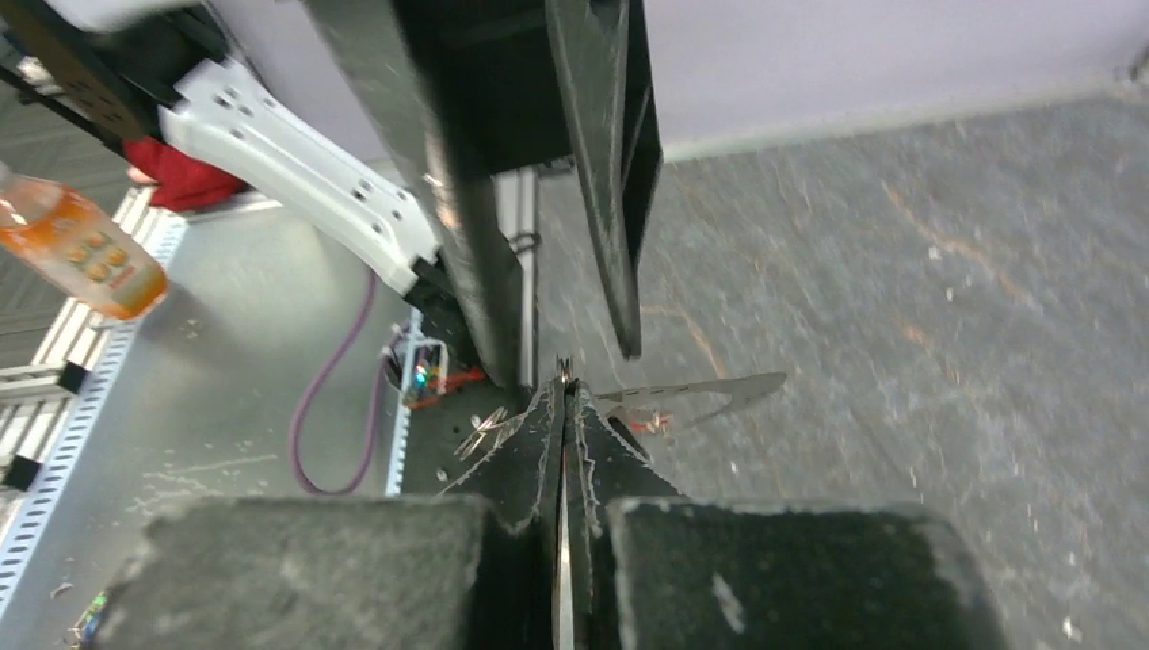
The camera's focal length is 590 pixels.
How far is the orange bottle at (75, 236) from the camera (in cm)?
58.3
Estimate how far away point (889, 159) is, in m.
0.618
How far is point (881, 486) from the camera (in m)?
0.438
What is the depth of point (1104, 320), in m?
0.480
